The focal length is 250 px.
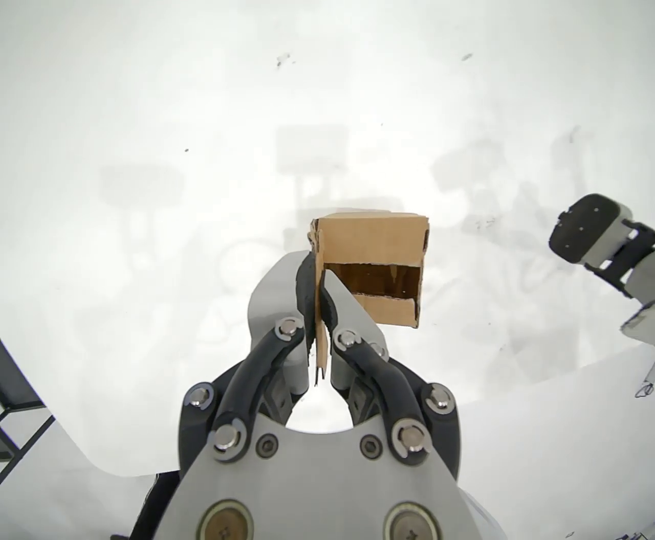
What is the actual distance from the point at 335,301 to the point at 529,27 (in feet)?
1.130

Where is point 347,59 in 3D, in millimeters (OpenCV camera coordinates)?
(25, -191, 207)

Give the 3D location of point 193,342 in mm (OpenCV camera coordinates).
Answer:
(-139, 73, 268)

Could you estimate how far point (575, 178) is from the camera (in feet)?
0.879

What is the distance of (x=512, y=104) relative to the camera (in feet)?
0.768

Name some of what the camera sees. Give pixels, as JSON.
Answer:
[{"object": "carton", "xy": [368, 271]}]

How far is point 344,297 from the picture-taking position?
111mm

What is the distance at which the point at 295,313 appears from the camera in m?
0.099

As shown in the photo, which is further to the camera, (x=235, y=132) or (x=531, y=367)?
(x=531, y=367)

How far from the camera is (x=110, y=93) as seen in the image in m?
0.189

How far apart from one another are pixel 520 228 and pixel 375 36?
0.844 ft

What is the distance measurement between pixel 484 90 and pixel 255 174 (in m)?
0.240

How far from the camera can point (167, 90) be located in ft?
0.641

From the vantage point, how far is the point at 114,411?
0.275m

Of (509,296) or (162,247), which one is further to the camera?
(509,296)

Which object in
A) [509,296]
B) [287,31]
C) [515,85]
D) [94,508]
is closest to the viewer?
[287,31]

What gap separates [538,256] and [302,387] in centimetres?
35.4

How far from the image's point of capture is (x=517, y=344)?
0.340 m
